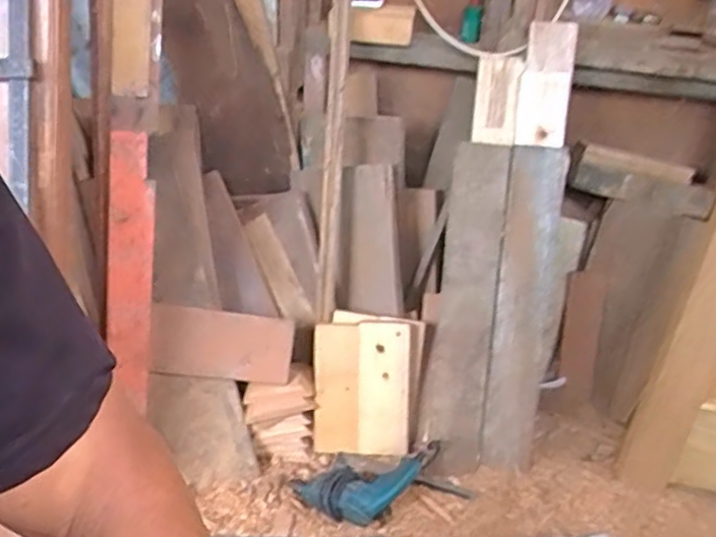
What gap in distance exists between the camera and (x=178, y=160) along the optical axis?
55.91 inches

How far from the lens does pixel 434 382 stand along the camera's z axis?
1.338 m

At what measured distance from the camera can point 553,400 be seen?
153.2 cm

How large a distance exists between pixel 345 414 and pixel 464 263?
0.410 metres

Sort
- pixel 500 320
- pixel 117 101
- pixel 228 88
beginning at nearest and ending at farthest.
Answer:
pixel 117 101
pixel 500 320
pixel 228 88

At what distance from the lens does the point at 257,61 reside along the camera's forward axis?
1.432 meters

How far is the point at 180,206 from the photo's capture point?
140.1 centimetres

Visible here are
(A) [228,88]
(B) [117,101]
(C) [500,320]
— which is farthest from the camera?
(A) [228,88]

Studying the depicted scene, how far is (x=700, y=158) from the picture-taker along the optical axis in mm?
1480

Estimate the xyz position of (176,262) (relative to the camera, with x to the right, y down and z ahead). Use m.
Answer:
(-0.390, -0.012, 1.375)

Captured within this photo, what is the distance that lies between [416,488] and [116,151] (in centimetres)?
86.3

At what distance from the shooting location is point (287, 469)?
136.8 centimetres

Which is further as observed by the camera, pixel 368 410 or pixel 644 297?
pixel 644 297

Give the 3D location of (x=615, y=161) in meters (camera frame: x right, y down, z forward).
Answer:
(0.578, -0.241, 1.463)

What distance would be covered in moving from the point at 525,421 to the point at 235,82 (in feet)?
3.209

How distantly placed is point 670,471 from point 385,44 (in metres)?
1.084

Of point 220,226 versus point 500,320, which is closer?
point 500,320

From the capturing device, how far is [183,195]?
55.40 inches

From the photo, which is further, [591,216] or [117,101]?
[591,216]

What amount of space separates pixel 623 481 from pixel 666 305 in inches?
17.18

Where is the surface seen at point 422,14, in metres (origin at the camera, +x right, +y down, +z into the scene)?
(0.135, -0.533, 1.360)

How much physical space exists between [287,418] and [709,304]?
96.0 centimetres

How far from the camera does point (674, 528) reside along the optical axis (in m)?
1.241
